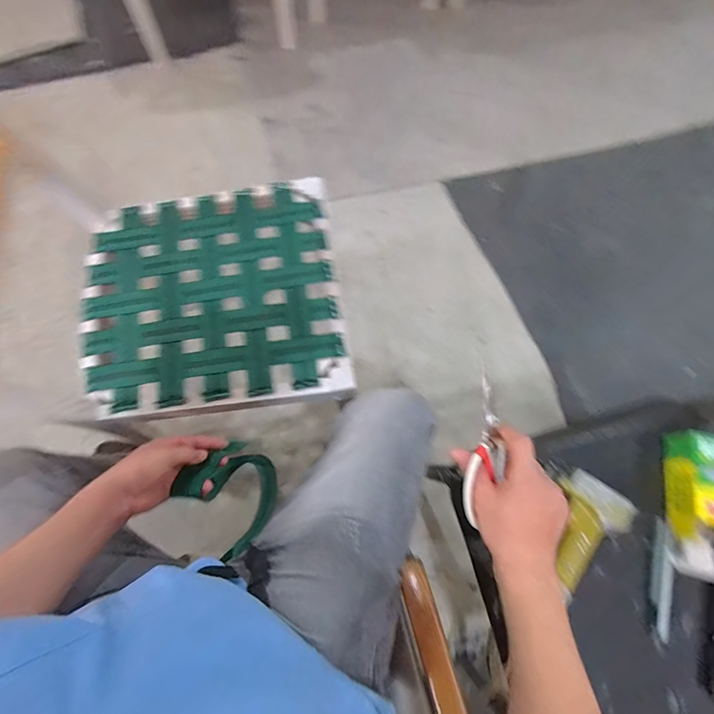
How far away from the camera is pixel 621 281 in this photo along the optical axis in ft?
4.13

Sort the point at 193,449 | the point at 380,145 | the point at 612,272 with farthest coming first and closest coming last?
the point at 380,145
the point at 612,272
the point at 193,449

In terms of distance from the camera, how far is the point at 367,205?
4.199 ft

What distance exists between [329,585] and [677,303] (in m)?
1.51

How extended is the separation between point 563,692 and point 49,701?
36.6cm

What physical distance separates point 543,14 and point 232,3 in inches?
52.80

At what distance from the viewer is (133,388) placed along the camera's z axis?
24.72 inches

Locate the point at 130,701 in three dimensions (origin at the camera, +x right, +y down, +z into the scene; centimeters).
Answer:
(-12.6, 19.2, 20.7)

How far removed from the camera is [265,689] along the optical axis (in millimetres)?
251

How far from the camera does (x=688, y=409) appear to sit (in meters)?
0.62

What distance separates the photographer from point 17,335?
1.09 meters

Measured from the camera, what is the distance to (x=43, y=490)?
0.50m

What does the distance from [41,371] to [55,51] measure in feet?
4.07

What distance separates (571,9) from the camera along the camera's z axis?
5.017 feet

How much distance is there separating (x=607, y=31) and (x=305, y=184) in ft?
5.42

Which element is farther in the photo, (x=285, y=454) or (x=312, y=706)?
(x=285, y=454)

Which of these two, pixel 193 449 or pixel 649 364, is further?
pixel 649 364

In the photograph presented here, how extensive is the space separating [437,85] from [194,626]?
209.5cm

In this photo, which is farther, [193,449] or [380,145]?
[380,145]

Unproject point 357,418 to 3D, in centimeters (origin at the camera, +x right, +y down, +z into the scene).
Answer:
(0.1, 9.1, 54.5)

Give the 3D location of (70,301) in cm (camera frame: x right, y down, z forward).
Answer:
(-90.0, -17.5, 116.5)

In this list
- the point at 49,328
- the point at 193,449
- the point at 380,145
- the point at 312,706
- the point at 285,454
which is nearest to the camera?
the point at 312,706

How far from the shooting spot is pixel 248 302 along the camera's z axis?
67.9 cm
